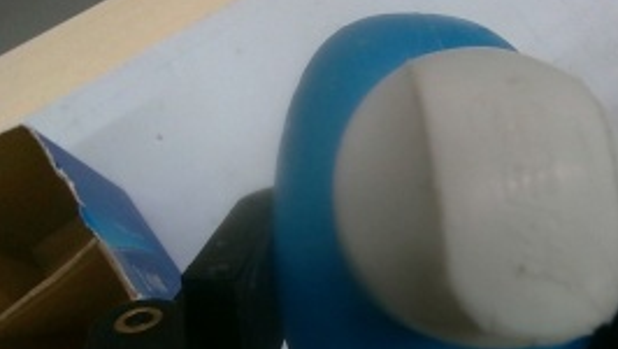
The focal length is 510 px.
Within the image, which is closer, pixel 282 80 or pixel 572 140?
pixel 572 140

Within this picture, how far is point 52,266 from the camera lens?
48.6cm

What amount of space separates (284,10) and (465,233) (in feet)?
1.751

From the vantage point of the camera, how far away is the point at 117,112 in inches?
21.07

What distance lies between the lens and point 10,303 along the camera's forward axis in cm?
40.2

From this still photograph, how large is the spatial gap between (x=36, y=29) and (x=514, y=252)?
1511mm

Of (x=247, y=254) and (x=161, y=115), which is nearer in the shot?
(x=247, y=254)

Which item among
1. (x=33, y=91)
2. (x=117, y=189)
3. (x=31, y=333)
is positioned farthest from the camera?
(x=33, y=91)

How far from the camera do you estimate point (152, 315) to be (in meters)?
0.073

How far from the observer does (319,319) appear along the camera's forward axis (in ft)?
0.252

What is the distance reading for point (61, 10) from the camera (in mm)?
1357

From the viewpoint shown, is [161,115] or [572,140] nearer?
[572,140]

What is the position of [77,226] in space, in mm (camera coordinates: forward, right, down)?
(496, -211, 49)

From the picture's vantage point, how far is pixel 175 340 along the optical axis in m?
0.066

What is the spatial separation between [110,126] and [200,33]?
13.2cm

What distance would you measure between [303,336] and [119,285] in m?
0.377

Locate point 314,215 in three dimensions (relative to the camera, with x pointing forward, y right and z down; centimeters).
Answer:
(7.7, 0.1, 0.6)

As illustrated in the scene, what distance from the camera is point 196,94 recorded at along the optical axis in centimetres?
53.5

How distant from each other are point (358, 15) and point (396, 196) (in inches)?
20.46

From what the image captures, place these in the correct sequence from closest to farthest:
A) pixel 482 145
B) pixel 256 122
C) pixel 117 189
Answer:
pixel 482 145 → pixel 117 189 → pixel 256 122

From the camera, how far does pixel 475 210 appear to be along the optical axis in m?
0.056

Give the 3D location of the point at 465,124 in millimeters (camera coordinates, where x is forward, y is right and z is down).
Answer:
(60, 19, -6)

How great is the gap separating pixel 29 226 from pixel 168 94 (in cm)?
17.5
